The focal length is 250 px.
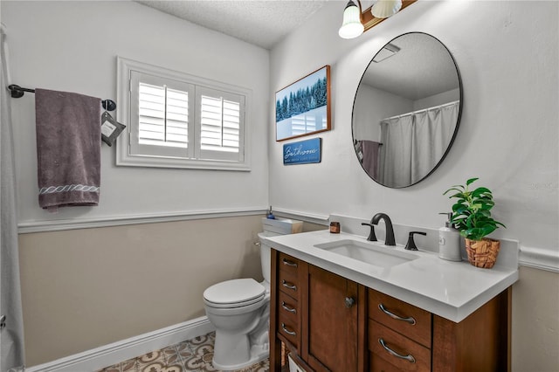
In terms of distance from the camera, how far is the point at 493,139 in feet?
3.61

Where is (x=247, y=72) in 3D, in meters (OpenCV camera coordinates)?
(-0.31, -1.10, 2.46)

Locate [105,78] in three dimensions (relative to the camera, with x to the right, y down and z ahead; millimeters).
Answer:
(-1251, -774, 1826)

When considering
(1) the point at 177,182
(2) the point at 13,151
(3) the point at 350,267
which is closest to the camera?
(3) the point at 350,267

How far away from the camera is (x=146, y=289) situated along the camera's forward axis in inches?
78.1

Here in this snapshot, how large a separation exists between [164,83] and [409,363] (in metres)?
2.29

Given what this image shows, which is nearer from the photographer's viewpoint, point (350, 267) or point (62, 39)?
point (350, 267)

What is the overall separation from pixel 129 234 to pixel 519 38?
2481 mm

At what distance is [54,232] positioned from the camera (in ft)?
5.46

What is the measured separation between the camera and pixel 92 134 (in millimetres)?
1718

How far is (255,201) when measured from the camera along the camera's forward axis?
8.30 feet

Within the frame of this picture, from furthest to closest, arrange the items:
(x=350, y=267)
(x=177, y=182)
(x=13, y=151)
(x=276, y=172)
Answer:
(x=276, y=172) → (x=177, y=182) → (x=13, y=151) → (x=350, y=267)

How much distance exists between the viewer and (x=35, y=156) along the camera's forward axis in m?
1.61

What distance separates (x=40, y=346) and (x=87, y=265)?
53 centimetres

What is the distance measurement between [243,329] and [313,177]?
4.08ft

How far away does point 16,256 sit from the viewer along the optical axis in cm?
147

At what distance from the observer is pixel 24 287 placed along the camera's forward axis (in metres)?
1.59

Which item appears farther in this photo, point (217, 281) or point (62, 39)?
point (217, 281)

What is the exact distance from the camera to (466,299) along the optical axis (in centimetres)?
77

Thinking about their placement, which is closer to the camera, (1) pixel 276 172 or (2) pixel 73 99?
(2) pixel 73 99

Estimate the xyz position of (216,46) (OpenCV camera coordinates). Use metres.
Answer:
(-0.57, -1.25, 2.29)

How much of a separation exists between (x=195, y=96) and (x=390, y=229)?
184cm

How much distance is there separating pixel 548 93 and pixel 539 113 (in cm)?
7
